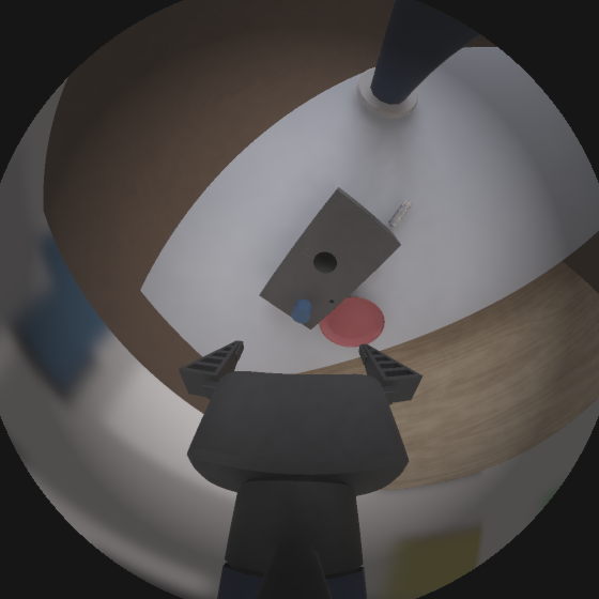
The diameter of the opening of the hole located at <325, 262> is 3 centimetres.
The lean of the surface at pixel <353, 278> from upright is 90 deg.
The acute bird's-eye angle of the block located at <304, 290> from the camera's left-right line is 56 deg.
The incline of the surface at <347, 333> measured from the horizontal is 1 deg.
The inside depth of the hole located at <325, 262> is 5 centimetres.
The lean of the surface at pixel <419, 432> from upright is 0 deg.
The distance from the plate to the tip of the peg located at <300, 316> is 3 centimetres.
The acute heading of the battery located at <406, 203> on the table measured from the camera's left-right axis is 62 deg.
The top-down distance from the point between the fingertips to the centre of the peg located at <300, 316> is 7 centimetres.
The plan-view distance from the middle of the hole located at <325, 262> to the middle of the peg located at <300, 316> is 9 centimetres.
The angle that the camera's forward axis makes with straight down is 37 deg.
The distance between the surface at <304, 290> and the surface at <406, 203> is 21 centimetres.
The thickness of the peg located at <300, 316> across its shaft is 3 centimetres.
